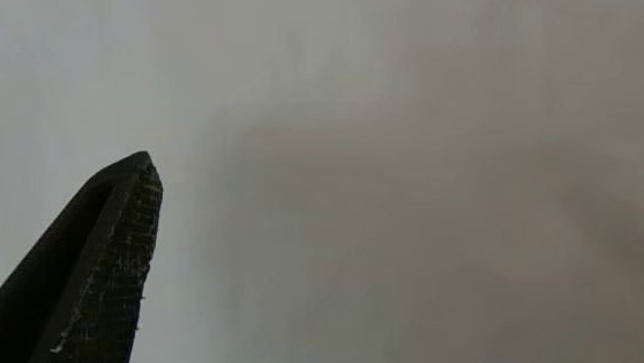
**what is distance of point (501,191) to the camera**
209 mm

**Depth estimate for point (541,38), please.**
205 mm

**Which has the lower depth value, point (599,272) or point (10,328)?**
point (10,328)

**I want to know how far point (600,109) is from the camera.**
191 mm

**What's the camera depth reading for point (639,60)?**
185 mm

**What is the distance between the camera and point (534,357)?**
198 mm

**Compute the norm of the vector from point (534,357) to point (501,191).**
47 mm

